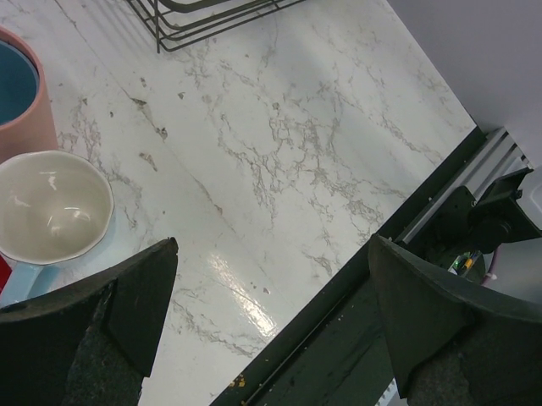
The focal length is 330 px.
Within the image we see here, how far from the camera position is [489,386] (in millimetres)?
68

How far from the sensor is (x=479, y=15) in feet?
1.90

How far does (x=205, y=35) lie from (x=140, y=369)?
442 mm

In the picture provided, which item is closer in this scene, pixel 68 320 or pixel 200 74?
pixel 68 320

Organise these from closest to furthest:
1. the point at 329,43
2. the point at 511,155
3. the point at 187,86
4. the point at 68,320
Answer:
the point at 68,320 < the point at 187,86 < the point at 329,43 < the point at 511,155

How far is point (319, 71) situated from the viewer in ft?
1.67

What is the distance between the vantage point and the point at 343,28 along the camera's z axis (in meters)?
0.55

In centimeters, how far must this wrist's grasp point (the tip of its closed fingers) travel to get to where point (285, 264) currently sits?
26.6

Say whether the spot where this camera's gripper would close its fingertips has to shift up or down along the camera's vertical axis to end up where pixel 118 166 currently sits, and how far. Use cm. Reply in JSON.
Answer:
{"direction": "up", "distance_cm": 6.0}

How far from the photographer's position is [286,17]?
1.673 ft

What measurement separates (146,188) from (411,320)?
328mm

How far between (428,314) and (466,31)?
27.44 inches

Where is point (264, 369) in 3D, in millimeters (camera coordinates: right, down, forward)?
(-13, 187, 374)

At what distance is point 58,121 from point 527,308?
41.4 centimetres

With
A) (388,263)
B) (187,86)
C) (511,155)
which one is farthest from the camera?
(511,155)

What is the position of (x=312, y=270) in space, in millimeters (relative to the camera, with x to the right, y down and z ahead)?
(47, 84, 422)

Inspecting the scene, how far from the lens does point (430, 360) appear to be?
90 millimetres

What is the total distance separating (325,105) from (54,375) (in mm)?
481

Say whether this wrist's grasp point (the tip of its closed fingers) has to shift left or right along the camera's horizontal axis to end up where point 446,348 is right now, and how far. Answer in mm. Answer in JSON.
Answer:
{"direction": "right", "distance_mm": 44}

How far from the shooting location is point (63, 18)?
1.242 ft

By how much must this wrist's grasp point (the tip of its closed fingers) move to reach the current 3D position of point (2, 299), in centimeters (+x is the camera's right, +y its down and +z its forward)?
(-17.9, 4.4, 6.8)

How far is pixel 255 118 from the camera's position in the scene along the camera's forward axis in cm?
44.3

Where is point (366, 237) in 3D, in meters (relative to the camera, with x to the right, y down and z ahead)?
(0.127, 0.047, 0.466)

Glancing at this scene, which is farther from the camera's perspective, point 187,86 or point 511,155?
point 511,155

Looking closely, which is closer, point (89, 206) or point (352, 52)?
point (89, 206)

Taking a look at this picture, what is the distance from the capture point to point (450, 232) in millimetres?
484

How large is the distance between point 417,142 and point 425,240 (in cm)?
16.9
